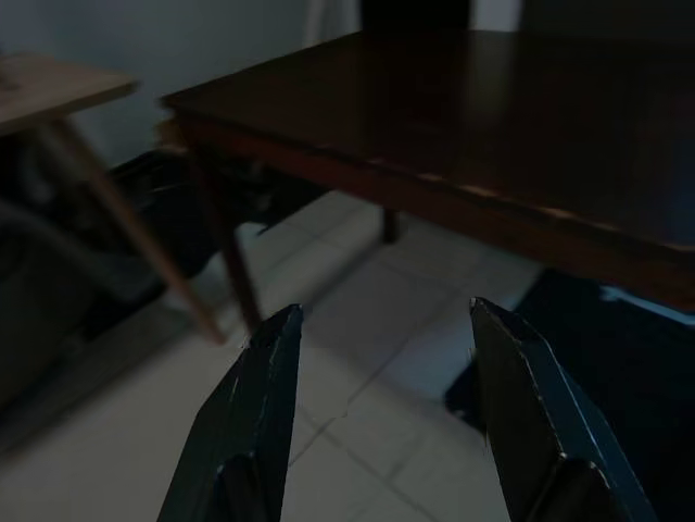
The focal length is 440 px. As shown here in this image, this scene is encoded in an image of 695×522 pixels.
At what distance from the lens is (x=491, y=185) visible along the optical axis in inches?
16.57

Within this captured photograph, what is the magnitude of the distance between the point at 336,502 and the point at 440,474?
20.4cm

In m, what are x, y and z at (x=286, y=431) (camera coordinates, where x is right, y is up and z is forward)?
(-0.012, -0.033, 0.086)

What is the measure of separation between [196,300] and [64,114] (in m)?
0.486

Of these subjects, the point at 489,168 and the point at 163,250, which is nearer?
the point at 489,168

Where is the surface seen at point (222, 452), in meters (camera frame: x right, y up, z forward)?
(-0.020, -0.030, 0.069)

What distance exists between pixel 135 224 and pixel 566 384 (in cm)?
99.9

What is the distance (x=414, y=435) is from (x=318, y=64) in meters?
0.753

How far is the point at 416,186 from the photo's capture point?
47.1cm

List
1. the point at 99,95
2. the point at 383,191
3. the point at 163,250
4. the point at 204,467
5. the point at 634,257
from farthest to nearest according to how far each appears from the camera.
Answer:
the point at 163,250
the point at 99,95
the point at 383,191
the point at 634,257
the point at 204,467

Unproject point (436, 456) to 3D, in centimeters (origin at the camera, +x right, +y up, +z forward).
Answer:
(17.0, -38.7, 87.2)

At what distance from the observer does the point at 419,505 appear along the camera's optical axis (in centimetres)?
80.4

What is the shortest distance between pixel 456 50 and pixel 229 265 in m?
0.625

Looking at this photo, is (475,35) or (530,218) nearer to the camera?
(530,218)

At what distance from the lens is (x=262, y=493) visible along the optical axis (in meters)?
0.068

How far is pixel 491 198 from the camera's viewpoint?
41.4 centimetres

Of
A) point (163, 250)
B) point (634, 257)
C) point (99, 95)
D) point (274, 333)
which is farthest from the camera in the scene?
point (163, 250)

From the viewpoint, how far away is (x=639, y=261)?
0.352m

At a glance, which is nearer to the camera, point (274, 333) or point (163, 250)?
point (274, 333)

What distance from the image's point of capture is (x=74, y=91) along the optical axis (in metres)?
0.783

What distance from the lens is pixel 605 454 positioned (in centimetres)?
6.6

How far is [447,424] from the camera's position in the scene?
3.021 ft

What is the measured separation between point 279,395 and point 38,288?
43.27 inches
